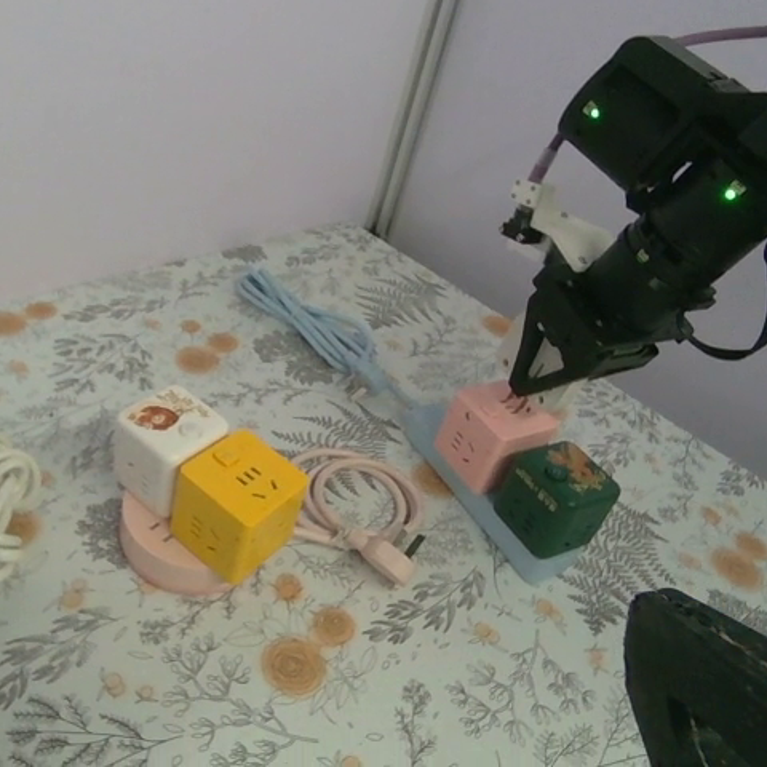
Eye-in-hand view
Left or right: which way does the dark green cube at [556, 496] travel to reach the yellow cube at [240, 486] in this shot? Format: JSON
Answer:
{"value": "left"}
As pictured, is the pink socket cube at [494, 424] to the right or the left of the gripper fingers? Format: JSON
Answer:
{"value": "right"}
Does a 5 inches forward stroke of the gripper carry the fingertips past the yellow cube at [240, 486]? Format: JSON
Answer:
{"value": false}
